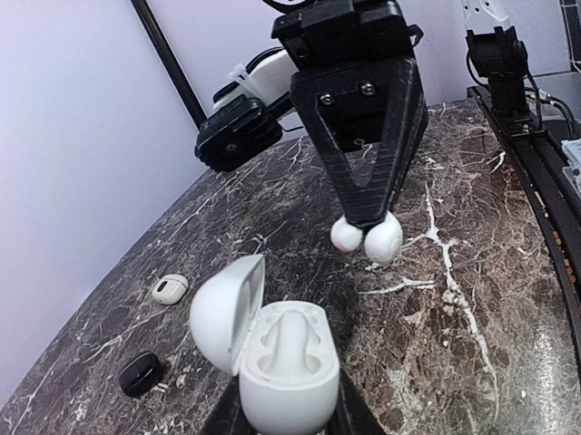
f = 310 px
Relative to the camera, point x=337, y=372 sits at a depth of 6.5 centimetres.
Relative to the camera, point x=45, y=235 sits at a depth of 48.8 centimetres.
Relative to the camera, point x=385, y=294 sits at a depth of 25.8 centimetres.
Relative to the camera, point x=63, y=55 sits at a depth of 52.3 centimetres.
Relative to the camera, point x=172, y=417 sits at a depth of 23.2 centimetres.
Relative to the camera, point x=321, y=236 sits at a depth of 37.3 centimetres.
